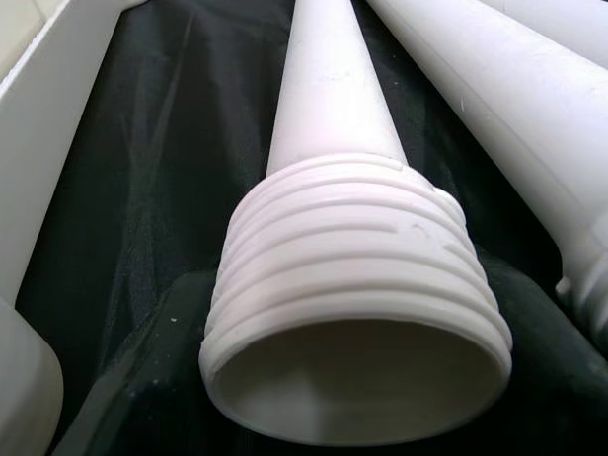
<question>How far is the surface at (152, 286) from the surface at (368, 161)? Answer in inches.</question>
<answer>about 3.2 inches</answer>
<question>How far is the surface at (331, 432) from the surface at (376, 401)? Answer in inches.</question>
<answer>about 0.4 inches</answer>
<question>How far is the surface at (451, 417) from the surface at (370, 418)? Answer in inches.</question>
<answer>about 0.5 inches</answer>
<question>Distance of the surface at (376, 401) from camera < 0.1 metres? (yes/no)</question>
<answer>yes</answer>
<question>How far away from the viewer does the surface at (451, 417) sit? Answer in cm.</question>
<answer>about 6.3 centimetres</answer>
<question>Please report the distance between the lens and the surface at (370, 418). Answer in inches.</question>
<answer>about 2.7 inches</answer>
